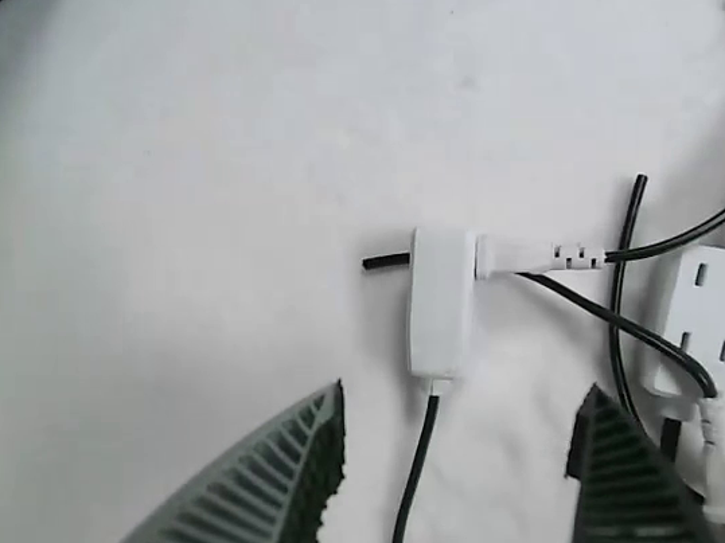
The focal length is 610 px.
Prompt: Estimate how far from the lens the spot at pixel (238,495) is. A rough figure will do. Answer in a sentence.
Response: From the look of it, the spot at pixel (238,495) is 93 mm from the camera.

Prompt: Tell me how far it is between the spot at pixel (147,106) and the spot at pixel (167,63). A rough figure will do. Answer in a sentence.
Response: Between the spot at pixel (147,106) and the spot at pixel (167,63), the distance is 18 mm.

Prompt: Let me check the distance from the spot at pixel (7,101) to the spot at pixel (4,153). A rough figure will do. Answer in a sentence.
Response: As the crow flies, the spot at pixel (7,101) to the spot at pixel (4,153) is 21 mm.

